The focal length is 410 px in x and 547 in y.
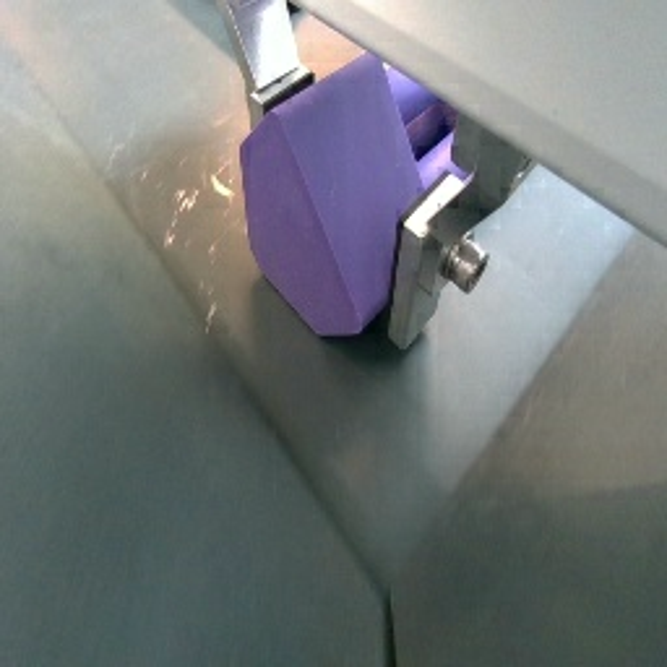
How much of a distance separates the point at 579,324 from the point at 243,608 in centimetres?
12.3

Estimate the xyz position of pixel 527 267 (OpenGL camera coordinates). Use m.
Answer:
(0.080, 0.020, -0.160)

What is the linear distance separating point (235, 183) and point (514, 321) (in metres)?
0.121

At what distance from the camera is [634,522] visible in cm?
7.6

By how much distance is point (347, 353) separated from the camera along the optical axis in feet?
0.458

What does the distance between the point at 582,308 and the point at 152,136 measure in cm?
19.3

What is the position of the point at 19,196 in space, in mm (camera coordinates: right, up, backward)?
(-89, 30, -117)

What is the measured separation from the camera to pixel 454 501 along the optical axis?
11.7cm

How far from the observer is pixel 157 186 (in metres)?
0.175

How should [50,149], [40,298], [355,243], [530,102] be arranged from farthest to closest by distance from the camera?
[50,149], [355,243], [40,298], [530,102]

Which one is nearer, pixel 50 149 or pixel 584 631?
pixel 584 631

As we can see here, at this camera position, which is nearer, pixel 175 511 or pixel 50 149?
pixel 175 511

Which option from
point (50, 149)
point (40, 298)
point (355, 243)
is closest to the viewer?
point (40, 298)

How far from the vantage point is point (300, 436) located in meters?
0.125

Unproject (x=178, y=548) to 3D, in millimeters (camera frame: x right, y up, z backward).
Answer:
(-27, -29, -73)

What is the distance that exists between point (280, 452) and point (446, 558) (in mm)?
52

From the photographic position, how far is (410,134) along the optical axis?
0.162 m

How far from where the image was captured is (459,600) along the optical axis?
8.5cm

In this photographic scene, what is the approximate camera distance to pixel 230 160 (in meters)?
0.184

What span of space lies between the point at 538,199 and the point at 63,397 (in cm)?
18.3

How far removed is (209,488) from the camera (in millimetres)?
88

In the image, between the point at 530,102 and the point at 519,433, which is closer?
the point at 530,102
